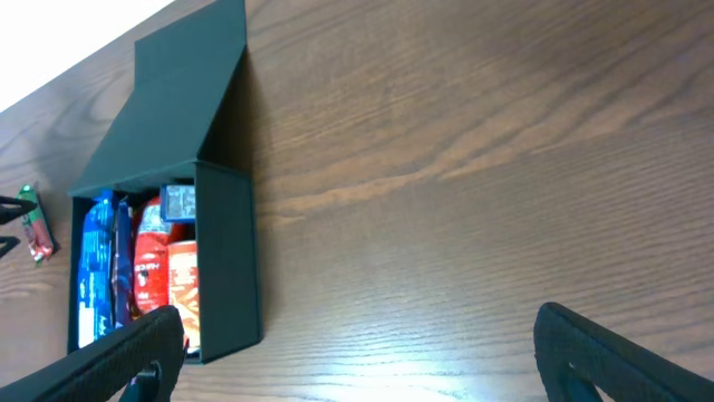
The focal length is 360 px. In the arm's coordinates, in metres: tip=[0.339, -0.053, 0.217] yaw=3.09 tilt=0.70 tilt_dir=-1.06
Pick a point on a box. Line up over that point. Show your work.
Box: pixel (152, 152)
Going straight down, the gripper lands at: (466, 279)
Error right in the image ≈ -0.304 m
Error up in the image ≈ 0.122 m
Image right, in the arm's axes = (cos(yaw), sin(yaw)) = (cos(3.09), sin(3.09)) = (-0.999, 0.052)
Image up, in the arm's axes = (-sin(yaw), cos(yaw)) = (-0.052, -0.999)
Move = error right × image right + error up × image up = -0.304 × (-0.999, 0.052) + 0.122 × (-0.052, -0.999) = (0.297, -0.138) m
New position = tip + move = (0.339, -0.053) + (0.297, -0.138) = (0.636, -0.191) m
Length of the move = √(0.297² + (-0.138)²) = 0.327 m
Lined up already (within 0.02 m)? 0.327 ≥ 0.02, so no
